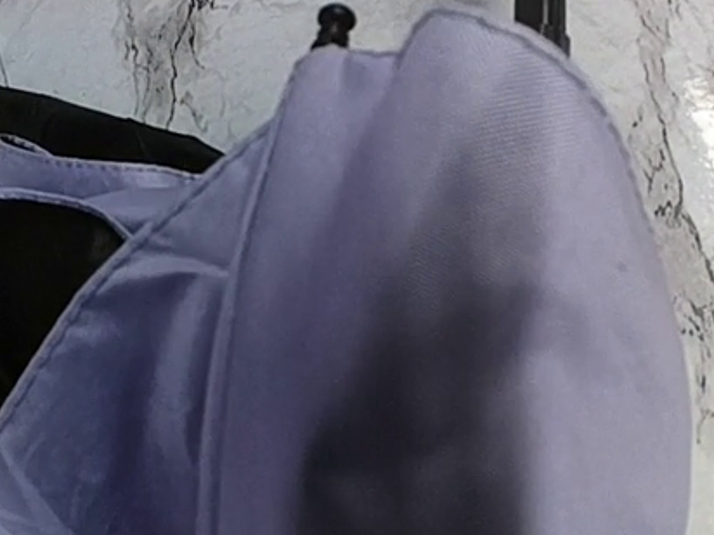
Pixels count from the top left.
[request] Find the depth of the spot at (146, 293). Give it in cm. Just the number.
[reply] 11.5
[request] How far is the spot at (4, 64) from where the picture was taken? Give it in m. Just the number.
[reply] 0.189
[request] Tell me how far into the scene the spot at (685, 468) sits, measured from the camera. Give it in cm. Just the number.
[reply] 8.8
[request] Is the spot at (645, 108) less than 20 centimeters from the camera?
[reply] Yes
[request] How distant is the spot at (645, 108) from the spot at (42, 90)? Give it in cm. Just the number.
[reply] 18.1
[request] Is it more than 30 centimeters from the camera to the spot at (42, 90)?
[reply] No
